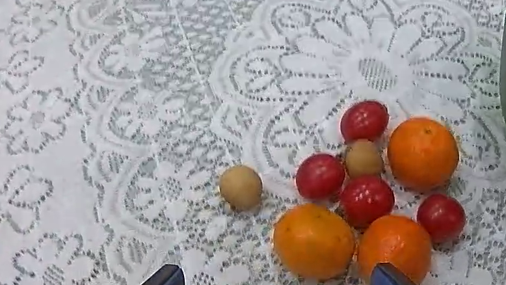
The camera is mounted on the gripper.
- Looking at the picture, what's the actual width of the orange near (421, 148), in inches? Reply in plain English.
- It's about 1.8 inches across.
- Find the distance between the orange near (421, 148) and the camera. In inches, please. Reply in plain English.
- Its depth is about 11.3 inches.
